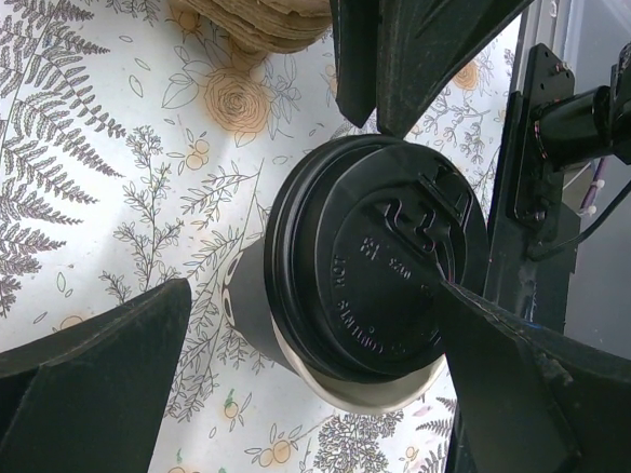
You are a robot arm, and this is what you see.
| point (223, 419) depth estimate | 23.1cm. |
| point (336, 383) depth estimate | 13.8cm. |
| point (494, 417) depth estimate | 10.2cm. |
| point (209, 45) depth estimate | 25.2cm. |
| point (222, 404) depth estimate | 23.2cm. |
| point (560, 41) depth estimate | 46.6cm. |
